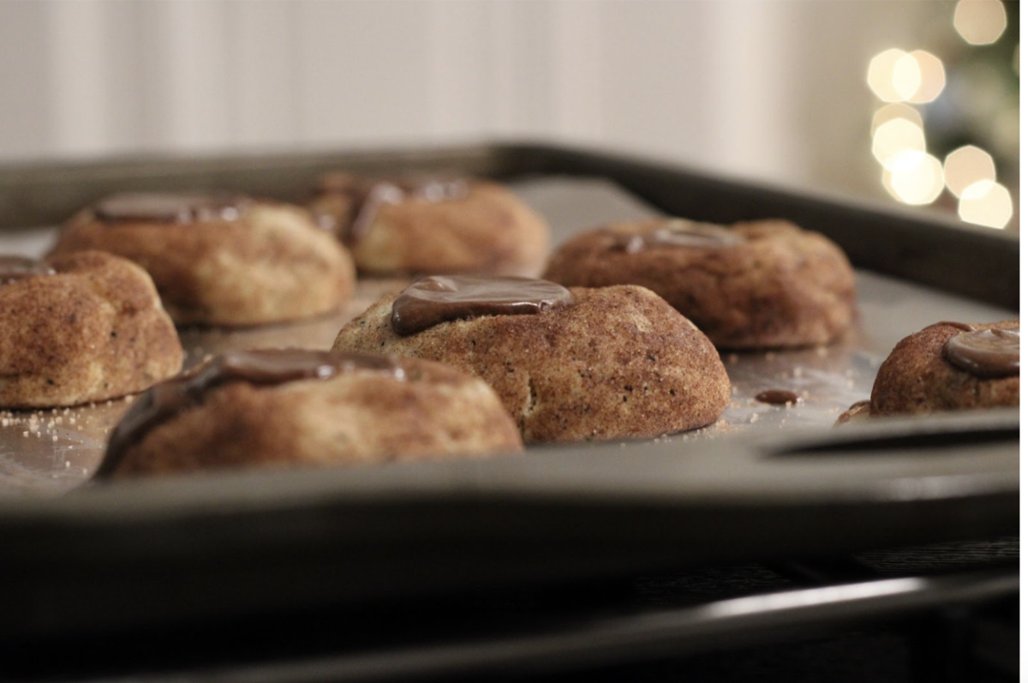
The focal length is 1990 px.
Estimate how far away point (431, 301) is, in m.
0.385
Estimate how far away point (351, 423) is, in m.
0.295
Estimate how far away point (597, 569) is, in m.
0.262
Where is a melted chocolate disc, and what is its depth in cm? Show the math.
Position in the image: (226, 374)
Edges: (118, 422), (392, 358)
Size in pixels = √((392 - 118)² + (422 - 358)²) = 281 px
Physical size ≈ 4.4 cm
Distance from the camera = focal length · physical size / size in pixels = 1990 · 4.4 / 281 = 31.2 cm
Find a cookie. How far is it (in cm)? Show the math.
Position in the image: (307, 415)
Edges: (118, 424), (500, 405)
Size in pixels = √((500 - 118)² + (424 - 405)²) = 382 px
Physical size ≈ 5.8 cm
Distance from the camera = focal length · physical size / size in pixels = 1990 · 5.8 / 382 = 30.2 cm
